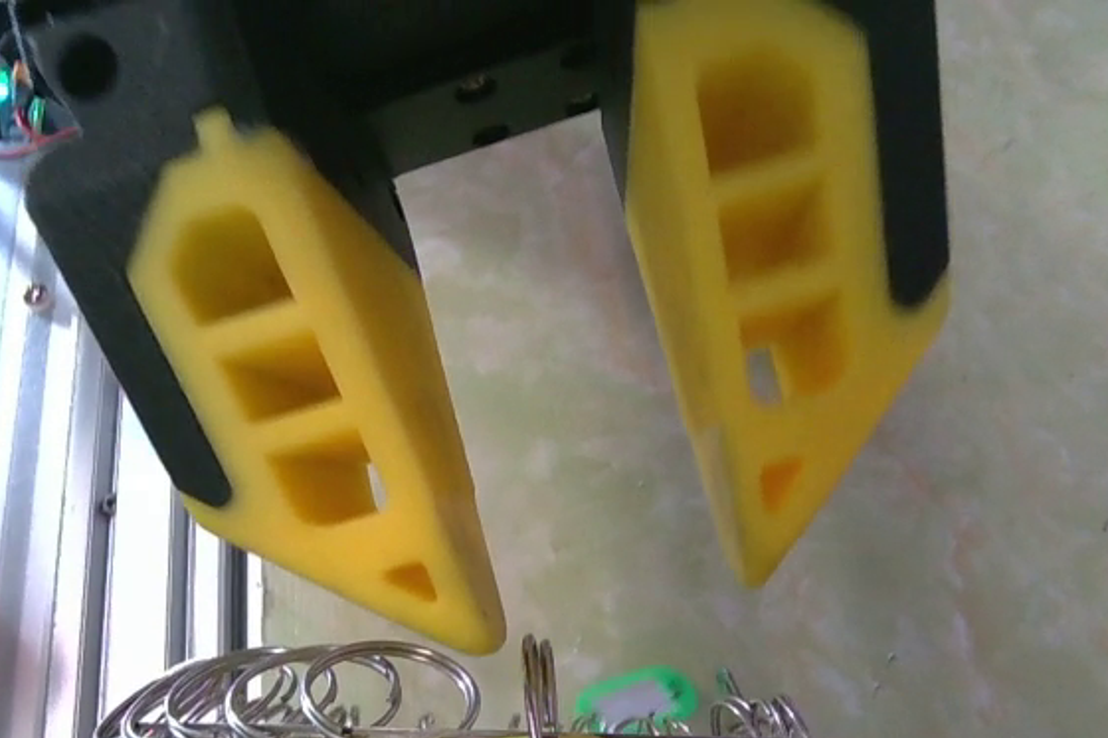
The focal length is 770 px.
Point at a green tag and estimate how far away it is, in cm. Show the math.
Pixel: (657, 693)
Edges: (579, 702), (695, 690)
Size in the image = √((695 − 579)² + (702 − 690)²) = 117 px
Physical size ≈ 4.2 cm
Depth = focal length × physical size / size in the image = 770 × 4.2 / 117 = 27.6 cm
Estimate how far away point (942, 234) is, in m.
0.074
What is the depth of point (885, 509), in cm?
30.3
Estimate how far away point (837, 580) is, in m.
0.292
